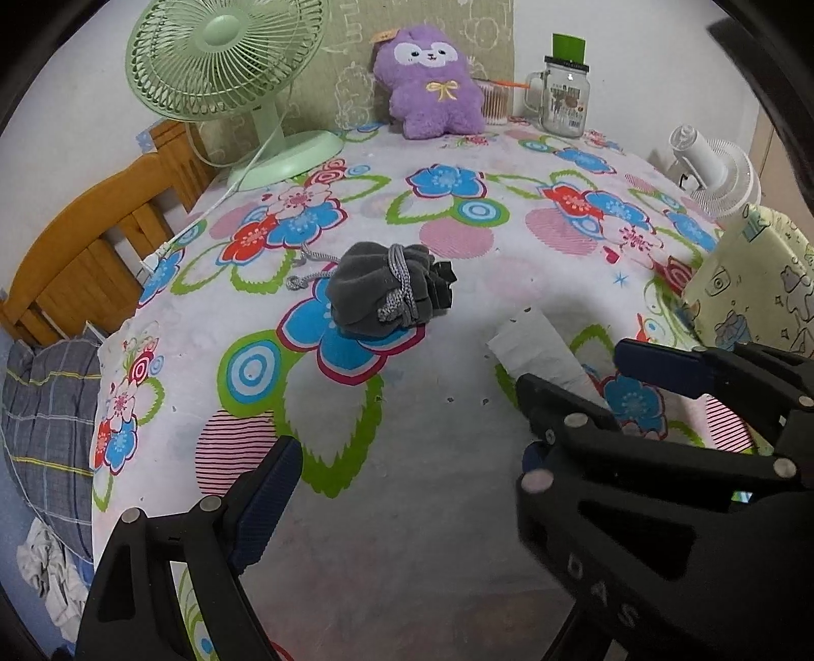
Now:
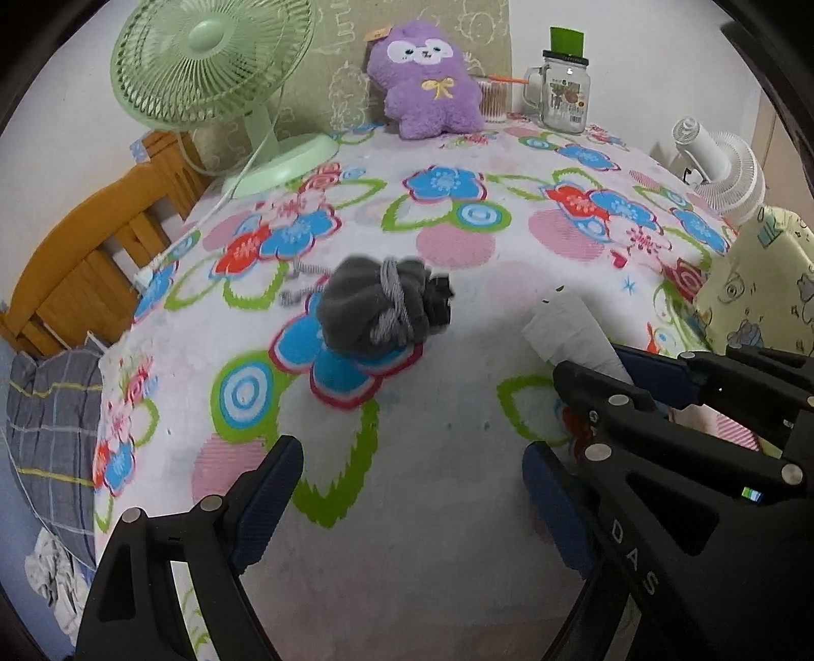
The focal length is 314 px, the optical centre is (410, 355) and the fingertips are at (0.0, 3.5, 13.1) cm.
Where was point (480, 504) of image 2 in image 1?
[479, 476]
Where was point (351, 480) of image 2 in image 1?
[356, 451]
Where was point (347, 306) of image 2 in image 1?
[357, 285]
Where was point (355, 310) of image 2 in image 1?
[364, 289]
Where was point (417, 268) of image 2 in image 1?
[422, 253]
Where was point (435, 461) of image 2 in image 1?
[436, 434]
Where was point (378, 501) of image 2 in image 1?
[381, 471]
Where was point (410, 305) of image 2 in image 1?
[415, 287]
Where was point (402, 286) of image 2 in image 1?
[409, 269]
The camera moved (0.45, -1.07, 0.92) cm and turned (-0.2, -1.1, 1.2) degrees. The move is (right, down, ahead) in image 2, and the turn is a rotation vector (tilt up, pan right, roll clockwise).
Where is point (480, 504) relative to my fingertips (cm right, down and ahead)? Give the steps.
Same point in image 1: (479, 476)
Lens distortion: too large to triangulate
Depth by eye ≈ 11.4 cm
Right of the camera ≈ 2.8 cm
Down from the camera ≈ 6.0 cm
Offset = (right, down, depth) - fingertips = (2.8, 6.0, 11.4) - (0.0, 3.5, 13.1) = (2.8, 2.5, -1.7) cm
Between the fingers? no
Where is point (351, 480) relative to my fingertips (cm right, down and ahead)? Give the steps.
Same point in image 1: (356, 451)
Lens distortion: too large to triangulate
Depth by eye ≈ 12.5 cm
Right of the camera ≈ -2.5 cm
Down from the camera ≈ 5.3 cm
Offset = (right, down, depth) - fingertips = (-2.5, 5.3, 12.5) - (0.0, 3.5, 13.1) = (-2.5, 1.8, -0.6) cm
Between the fingers? maybe
